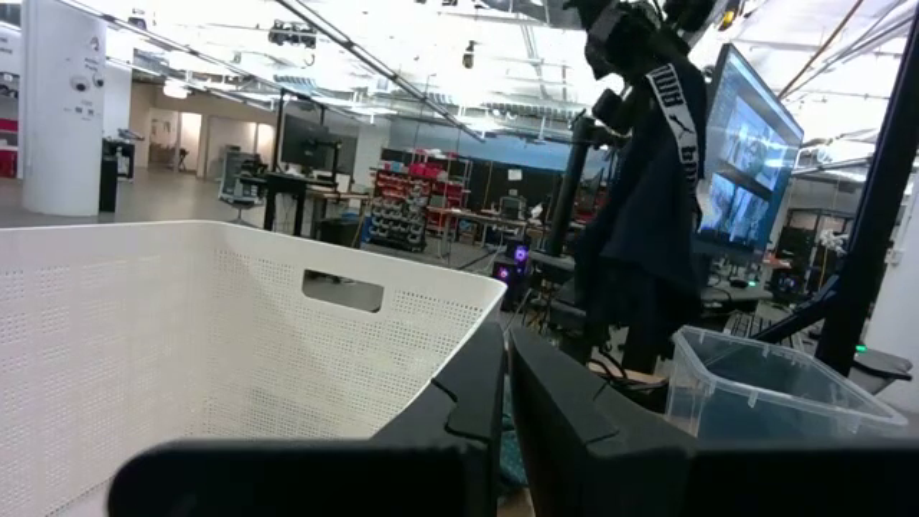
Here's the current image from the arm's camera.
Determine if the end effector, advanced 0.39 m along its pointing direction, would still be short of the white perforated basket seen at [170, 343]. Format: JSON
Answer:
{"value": false}
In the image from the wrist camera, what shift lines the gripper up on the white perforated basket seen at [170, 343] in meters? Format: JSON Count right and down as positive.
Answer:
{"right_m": -0.262, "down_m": 0.144}
